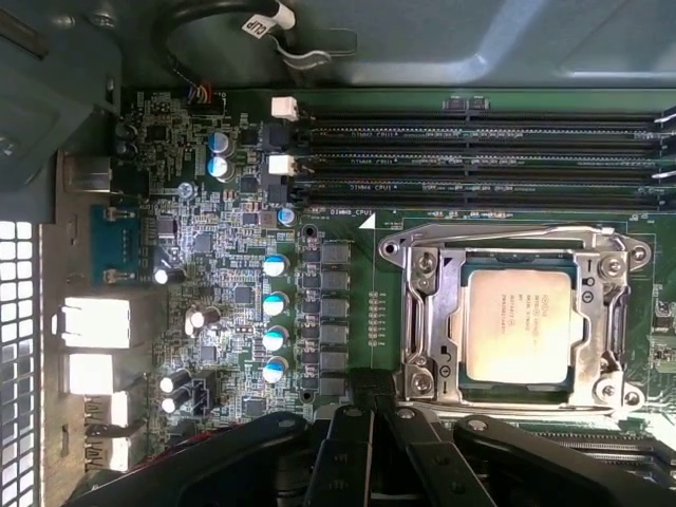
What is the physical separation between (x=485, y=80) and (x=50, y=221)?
0.162m

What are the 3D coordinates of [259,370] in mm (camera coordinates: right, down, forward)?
(-32, 45, 167)

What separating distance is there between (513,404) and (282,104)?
0.456ft

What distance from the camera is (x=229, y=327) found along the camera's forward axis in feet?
0.547

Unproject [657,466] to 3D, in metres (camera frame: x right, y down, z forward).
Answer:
(0.118, 0.077, 0.154)

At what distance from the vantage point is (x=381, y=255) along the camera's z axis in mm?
162

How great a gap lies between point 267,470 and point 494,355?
94 mm

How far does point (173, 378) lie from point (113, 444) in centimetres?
3.3

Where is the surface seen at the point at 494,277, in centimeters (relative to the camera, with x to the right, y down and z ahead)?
(5.7, 0.7, 15.3)

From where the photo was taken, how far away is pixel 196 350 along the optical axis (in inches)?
6.60

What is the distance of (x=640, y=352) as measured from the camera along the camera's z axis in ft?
0.520

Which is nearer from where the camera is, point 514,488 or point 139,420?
point 514,488

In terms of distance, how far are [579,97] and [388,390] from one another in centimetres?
12.8

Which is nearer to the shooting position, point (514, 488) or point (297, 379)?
point (514, 488)

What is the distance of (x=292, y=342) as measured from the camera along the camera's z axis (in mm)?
165

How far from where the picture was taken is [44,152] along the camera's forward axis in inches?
4.49

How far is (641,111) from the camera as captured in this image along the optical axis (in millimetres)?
152

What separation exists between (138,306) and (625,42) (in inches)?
7.08

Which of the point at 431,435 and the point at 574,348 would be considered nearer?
the point at 431,435

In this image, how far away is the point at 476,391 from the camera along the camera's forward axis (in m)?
0.160

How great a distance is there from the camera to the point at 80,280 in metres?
0.150
